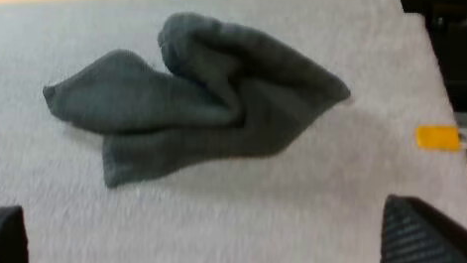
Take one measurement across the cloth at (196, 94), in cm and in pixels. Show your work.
True span ≈ 12.9 cm
Opposite edges: (161, 32), (231, 156)
Span in the image = √((231 − 161)² + (156 − 32)²) = 142 px
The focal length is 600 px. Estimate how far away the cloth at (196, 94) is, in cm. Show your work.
Distance = focal length × true span / span in the image = 600 × 12.9 / 142 = 54.5 cm
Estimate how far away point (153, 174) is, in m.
0.539
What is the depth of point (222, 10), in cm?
74.1
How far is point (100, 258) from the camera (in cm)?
48.7
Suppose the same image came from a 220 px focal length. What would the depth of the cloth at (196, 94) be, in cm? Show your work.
Distance = focal length × true span / span in the image = 220 × 12.9 / 142 = 20.0 cm
